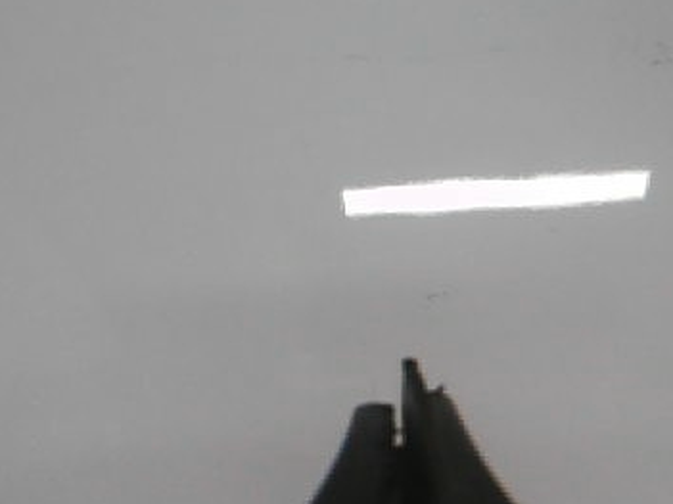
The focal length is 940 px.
1. How far is pixel 121,77 from where the picture was taken (cm)? Just the number.
38.9
2. Report the depth value at the whiteboard near 73,27. (in cm) Just the number.
39.4
3. please estimate depth for pixel 560,29
(in cm) Just the number.
37.1
4. Compute the depth of pixel 403,43 in camera coordinates. (in cm) Just the number.
37.7
5. Tell me how far into the scene pixel 114,66 sits, measured from the camera. (in cm) Just the number.
39.0
6. Estimate the camera's range to pixel 227,138. (in cm) Just the number.
38.2
7. Tell me how far into the scene pixel 612,284 sits, measured from the camera. (in cm) Just the number.
36.0
